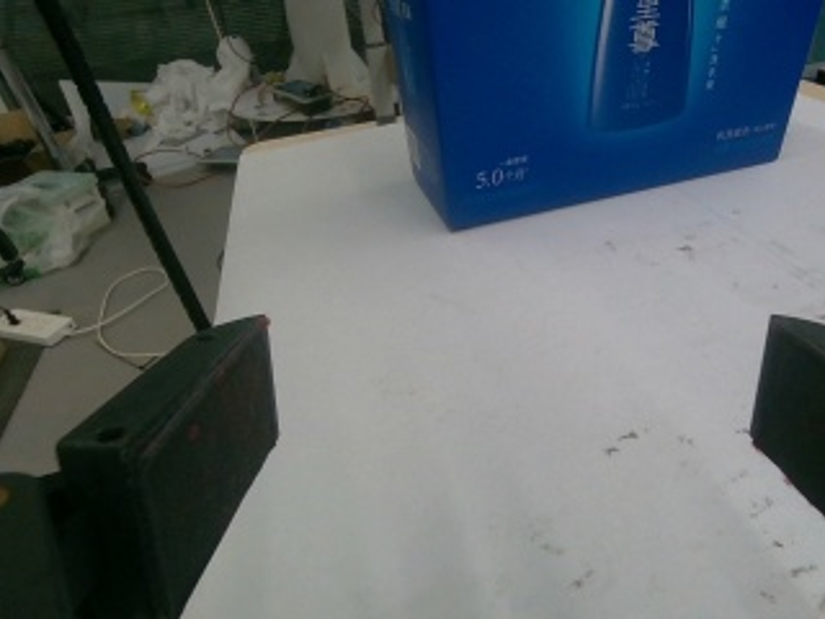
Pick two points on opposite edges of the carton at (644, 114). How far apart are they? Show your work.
Real size: about 28.1 cm
Opposite edges: (406, 114), (787, 114)
Size in pixels = 787 - 406 = 381 px
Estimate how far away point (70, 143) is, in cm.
281.3
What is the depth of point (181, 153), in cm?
282.0
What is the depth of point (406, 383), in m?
0.278
